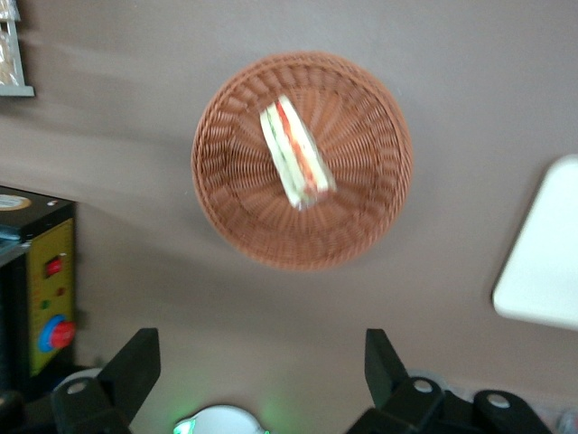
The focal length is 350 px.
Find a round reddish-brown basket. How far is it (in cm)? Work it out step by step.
Location: (354, 117)
Edge pixels: (243, 252), (360, 68)
Span in the image = sqrt((360 - 243)**2 + (252 - 68)**2) = 218 px
True span ~ 29.2 cm
Depth = focal length * true span / span in the image = 350 * 29.2 / 218 = 46.9 cm
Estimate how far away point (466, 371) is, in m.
0.643
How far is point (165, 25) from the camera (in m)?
0.459
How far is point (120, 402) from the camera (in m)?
0.116
